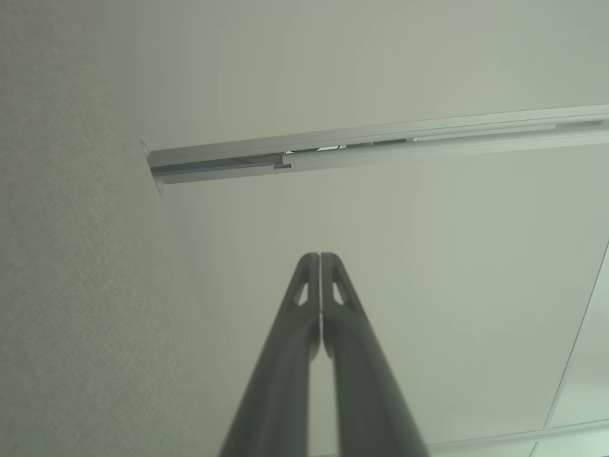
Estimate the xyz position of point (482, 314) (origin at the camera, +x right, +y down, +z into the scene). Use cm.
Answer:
(52.4, 25.2, 91.3)

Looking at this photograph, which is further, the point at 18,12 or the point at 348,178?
the point at 348,178

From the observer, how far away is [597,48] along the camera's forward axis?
621mm

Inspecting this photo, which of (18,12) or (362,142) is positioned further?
(362,142)

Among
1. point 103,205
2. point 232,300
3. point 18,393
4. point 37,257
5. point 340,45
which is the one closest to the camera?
point 18,393

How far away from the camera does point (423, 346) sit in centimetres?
94.8

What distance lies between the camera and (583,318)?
3.110ft

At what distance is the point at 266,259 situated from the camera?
30.98 inches

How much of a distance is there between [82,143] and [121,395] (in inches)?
7.64

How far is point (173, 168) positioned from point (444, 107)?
1.880 ft

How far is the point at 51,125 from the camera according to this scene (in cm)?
22.2

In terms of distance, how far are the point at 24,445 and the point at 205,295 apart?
661 millimetres

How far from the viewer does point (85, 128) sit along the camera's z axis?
263mm

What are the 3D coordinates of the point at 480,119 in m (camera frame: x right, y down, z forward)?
(0.376, -0.234, 0.672)

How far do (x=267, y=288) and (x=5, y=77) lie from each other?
2.230ft

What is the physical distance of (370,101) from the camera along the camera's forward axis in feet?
2.117

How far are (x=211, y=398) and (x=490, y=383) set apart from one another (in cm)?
100.4

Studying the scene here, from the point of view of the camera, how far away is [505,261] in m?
0.839

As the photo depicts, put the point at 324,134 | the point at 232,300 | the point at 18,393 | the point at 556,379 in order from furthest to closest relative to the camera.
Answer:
the point at 556,379, the point at 232,300, the point at 324,134, the point at 18,393

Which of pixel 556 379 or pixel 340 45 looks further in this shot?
pixel 556 379

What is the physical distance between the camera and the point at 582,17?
0.595 meters

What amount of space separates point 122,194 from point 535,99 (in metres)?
0.788

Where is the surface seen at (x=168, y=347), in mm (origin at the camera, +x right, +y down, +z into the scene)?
(-141, 124, 343)
